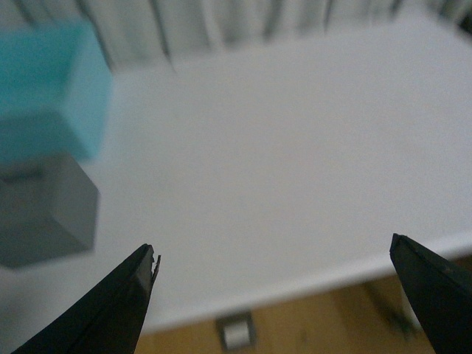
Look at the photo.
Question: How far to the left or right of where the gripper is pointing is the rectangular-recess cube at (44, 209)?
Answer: Around 7.5 in to the left.

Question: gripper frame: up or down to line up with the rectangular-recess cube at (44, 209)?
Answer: Move the gripper down.

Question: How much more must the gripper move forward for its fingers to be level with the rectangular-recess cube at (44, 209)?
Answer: The rectangular-recess cube at (44, 209) is 5.9 in ahead.

